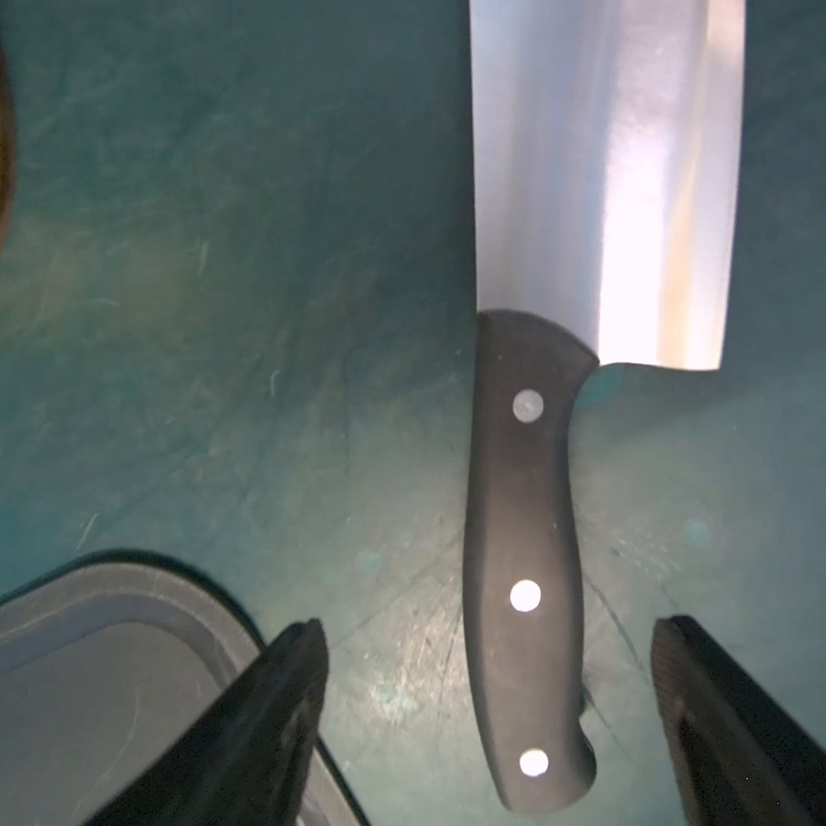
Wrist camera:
how far left-right is the knife at (522, 543) relative to the hand -> 6 millimeters to the right
How much more forward travel do the fingers need to be level with the knife at (522, 543)? -> Approx. 29 millimeters
In the wrist image, what vertical offset does the knife at (522, 543) have from the end effector's pointing axis? -> 4 millimeters up
